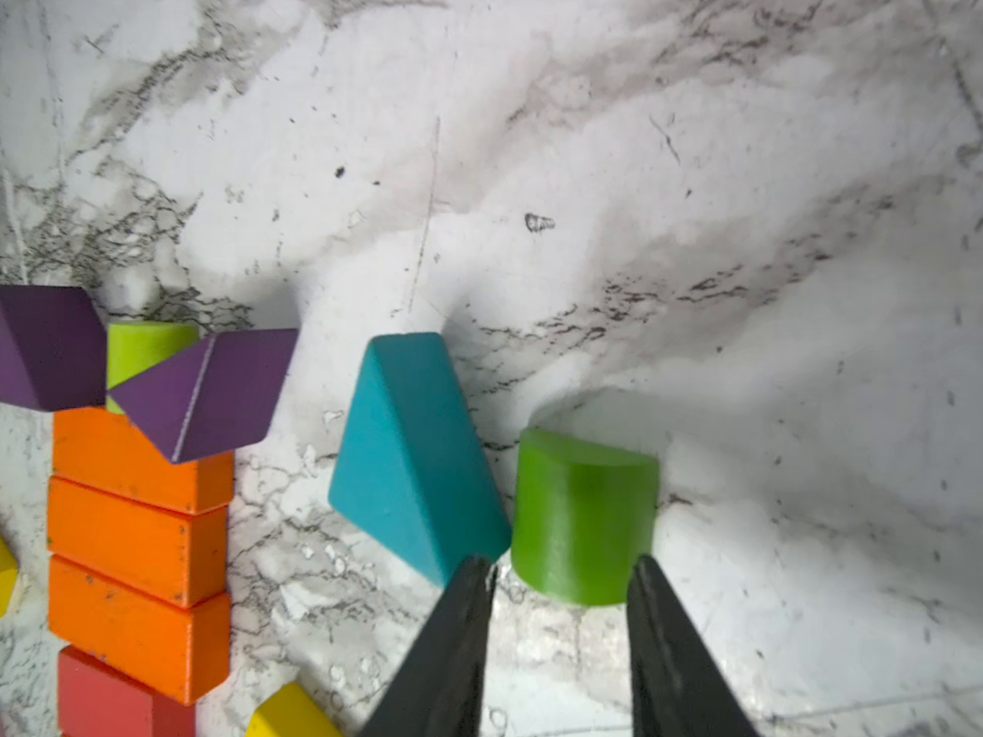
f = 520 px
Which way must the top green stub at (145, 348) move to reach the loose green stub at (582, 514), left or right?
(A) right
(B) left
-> (A) right
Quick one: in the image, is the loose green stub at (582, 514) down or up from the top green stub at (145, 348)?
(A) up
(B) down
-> (B) down
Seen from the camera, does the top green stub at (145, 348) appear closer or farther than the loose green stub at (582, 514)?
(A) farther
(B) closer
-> (A) farther
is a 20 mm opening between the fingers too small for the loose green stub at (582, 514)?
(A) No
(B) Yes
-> (B) Yes
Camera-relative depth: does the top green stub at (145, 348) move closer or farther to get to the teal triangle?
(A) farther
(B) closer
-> (B) closer
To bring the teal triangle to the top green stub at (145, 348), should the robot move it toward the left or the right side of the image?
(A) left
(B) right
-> (A) left
